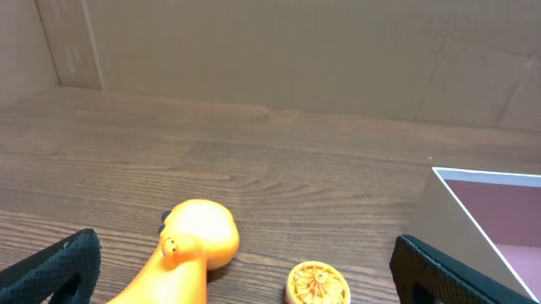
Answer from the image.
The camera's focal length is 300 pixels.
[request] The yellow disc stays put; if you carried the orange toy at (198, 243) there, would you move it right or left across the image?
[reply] Right.
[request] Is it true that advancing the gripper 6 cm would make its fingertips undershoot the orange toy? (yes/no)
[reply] Yes.
